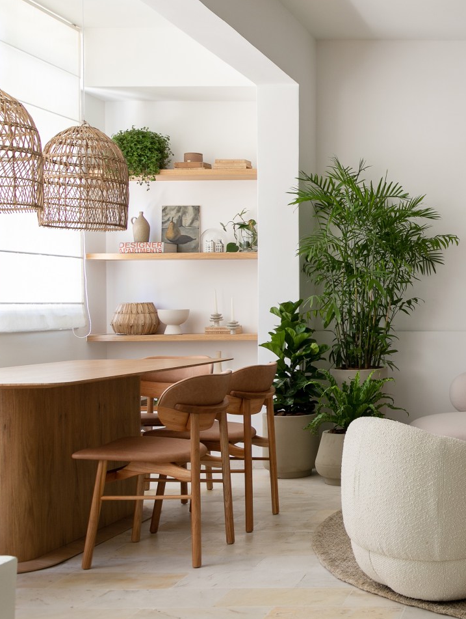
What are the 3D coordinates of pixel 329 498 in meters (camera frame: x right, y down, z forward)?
(0.57, 1.12, 4.54)

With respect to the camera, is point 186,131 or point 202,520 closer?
point 202,520

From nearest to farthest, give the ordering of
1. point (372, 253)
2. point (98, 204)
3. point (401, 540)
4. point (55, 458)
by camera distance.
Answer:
point (401, 540)
point (55, 458)
point (98, 204)
point (372, 253)

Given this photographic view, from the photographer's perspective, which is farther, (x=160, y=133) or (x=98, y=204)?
(x=160, y=133)

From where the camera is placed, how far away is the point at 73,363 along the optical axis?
4432 mm

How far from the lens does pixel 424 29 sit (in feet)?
18.8

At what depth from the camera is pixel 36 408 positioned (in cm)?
336

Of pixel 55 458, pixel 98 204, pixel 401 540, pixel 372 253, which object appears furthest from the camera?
pixel 372 253

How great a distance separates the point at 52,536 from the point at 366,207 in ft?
10.1

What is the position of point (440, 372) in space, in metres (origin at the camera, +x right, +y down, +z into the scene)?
(1.61, 0.49, 5.93)

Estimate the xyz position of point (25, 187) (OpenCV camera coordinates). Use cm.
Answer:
(-104, -61, 384)

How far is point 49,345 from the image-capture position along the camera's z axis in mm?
5627

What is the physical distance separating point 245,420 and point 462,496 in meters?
1.44

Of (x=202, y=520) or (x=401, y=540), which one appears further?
(x=202, y=520)

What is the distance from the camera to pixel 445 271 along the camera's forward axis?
19.4 feet

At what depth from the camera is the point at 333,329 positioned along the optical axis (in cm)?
603

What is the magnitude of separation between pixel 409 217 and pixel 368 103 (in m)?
0.97

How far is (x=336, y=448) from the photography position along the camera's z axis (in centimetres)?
486

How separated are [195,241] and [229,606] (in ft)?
12.7

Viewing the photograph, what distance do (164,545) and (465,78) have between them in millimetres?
4311

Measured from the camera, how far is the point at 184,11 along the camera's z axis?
4204 mm

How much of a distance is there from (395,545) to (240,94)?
170 inches

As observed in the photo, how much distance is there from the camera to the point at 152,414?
4.58 m
